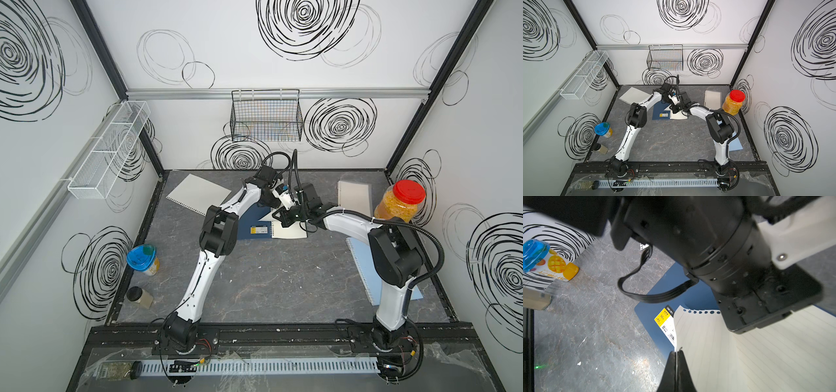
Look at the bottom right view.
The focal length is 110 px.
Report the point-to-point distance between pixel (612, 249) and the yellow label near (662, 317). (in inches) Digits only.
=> 11.7
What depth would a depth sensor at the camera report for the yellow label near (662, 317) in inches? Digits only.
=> 8.7
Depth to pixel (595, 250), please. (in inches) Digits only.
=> 15.8
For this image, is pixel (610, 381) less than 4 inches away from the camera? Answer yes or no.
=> no
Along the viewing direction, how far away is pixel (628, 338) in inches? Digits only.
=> 9.1
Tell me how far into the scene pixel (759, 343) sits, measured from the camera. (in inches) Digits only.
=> 6.2
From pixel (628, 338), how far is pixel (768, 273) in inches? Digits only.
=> 9.8
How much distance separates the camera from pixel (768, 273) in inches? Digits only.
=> 3.4
